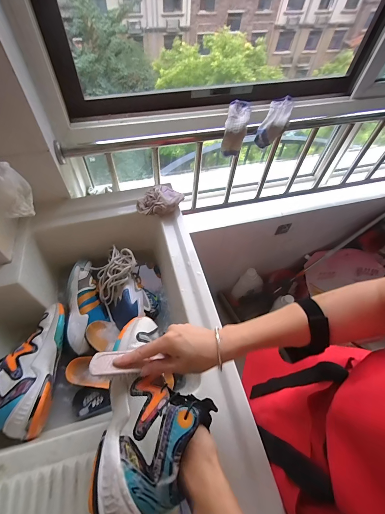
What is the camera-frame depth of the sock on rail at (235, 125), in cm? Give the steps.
Opposite edges: (242, 101), (229, 156)
Actual span across the view ≈ 18.3 cm
Apparent span = √((242 − 229)² + (156 − 101)²) = 57 px
Focal length ≈ 240 px
Depth = focal length × actual span ÷ apparent span = 240 × 18.3 ÷ 57 = 77.1 cm
